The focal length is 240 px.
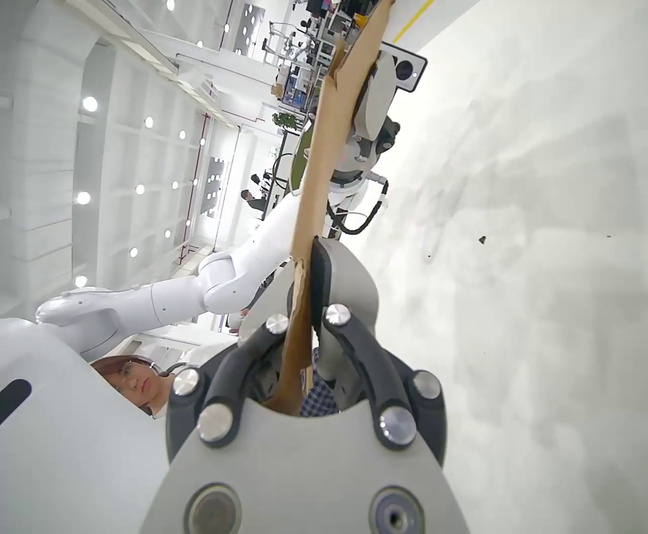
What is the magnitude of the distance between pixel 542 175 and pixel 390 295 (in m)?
0.256

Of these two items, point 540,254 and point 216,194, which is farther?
point 216,194

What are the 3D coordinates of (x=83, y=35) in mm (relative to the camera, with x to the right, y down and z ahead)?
(-3417, -3147, 3056)

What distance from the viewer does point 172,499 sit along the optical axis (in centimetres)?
4.3

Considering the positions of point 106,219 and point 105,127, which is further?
point 106,219

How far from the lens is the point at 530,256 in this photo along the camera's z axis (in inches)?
7.42

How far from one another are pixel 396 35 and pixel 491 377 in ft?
10.885

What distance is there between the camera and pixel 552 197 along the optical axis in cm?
18.0

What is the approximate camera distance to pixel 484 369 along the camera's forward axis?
0.206m

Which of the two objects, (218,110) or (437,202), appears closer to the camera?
(437,202)

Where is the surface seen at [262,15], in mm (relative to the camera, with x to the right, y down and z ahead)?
(-1266, -5426, 5250)

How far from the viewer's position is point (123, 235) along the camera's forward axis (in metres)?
4.481

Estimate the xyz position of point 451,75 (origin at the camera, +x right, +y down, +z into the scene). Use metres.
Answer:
(0.206, -0.271, 0.354)

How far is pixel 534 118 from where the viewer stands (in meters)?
0.208

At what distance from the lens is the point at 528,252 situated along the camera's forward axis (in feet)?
0.626

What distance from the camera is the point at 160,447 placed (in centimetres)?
28.6

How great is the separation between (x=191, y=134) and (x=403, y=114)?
6.828 meters

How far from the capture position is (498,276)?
21.4 centimetres

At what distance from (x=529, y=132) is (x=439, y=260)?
15.9 cm

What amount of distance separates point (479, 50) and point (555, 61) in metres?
0.144

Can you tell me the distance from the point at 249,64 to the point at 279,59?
0.719 meters

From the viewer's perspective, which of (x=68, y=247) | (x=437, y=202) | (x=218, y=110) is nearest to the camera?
(x=437, y=202)

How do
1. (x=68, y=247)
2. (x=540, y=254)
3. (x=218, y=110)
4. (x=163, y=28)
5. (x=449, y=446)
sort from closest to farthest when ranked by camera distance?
(x=540, y=254) < (x=449, y=446) < (x=68, y=247) < (x=163, y=28) < (x=218, y=110)
